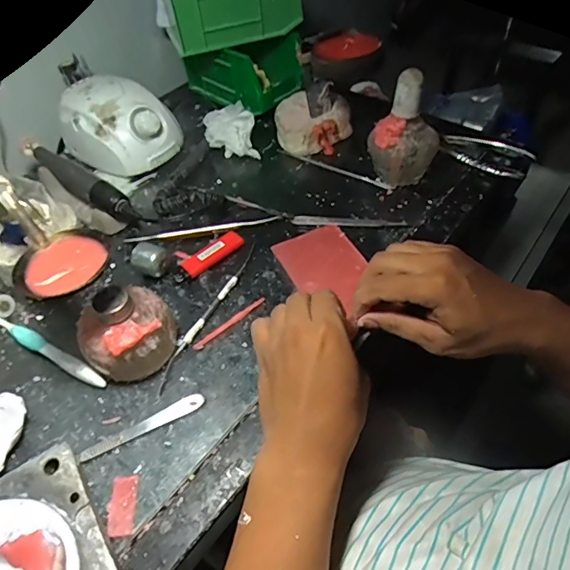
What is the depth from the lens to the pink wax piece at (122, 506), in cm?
33.1
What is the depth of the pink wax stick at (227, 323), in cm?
43.3
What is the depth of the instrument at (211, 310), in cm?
44.0
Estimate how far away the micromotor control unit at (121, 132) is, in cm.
59.3
